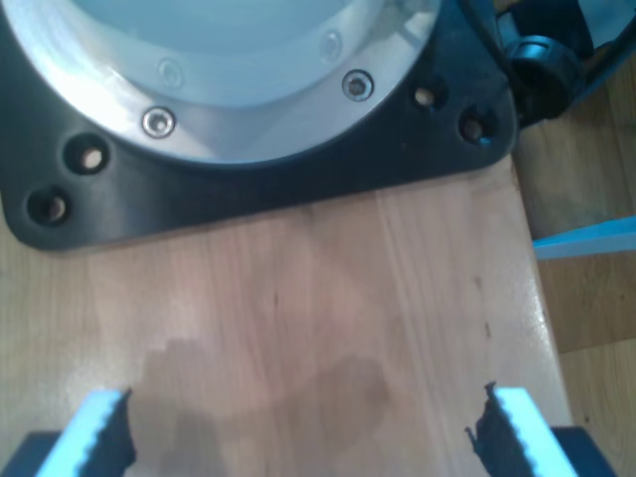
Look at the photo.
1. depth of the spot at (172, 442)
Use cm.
16.7
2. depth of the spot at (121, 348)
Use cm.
16.8
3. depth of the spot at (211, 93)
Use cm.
12.5
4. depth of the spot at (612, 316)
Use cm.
100.8
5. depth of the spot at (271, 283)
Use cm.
17.1
